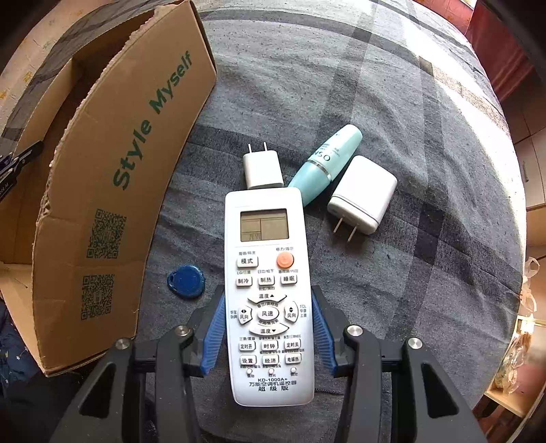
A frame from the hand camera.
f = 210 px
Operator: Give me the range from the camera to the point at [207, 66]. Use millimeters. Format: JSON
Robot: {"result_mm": 152}
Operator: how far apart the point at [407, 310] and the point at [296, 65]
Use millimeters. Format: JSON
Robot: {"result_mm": 279}
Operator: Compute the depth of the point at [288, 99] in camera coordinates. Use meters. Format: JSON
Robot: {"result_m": 0.174}
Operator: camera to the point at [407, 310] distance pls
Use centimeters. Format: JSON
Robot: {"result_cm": 14.6}
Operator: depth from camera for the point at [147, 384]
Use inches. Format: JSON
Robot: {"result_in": 5.9}
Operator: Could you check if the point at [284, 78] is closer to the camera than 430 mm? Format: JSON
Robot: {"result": true}
